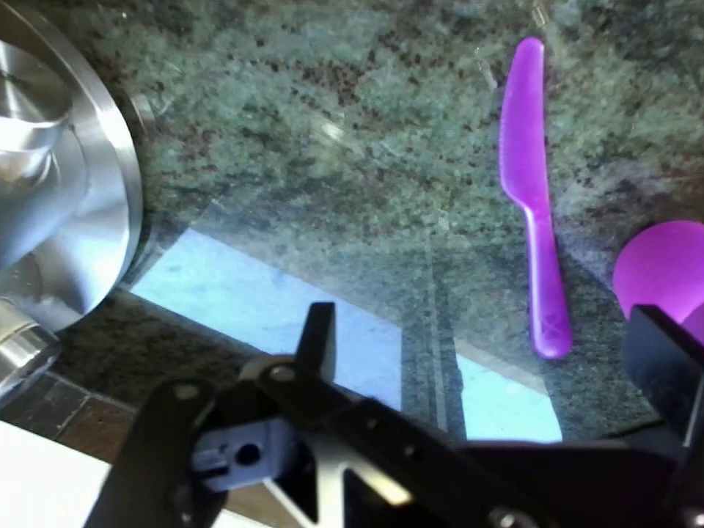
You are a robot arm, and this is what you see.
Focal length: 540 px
The range from the camera to pixel (504, 289) is 29.8 cm.
The range from the camera to pixel (254, 163) is 27.9 cm.
The range from the camera to pixel (318, 154) is 27.4 cm.
The range from the camera to pixel (166, 415) is 10.2 cm.
The range from the camera to pixel (623, 408) is 32.6 cm.
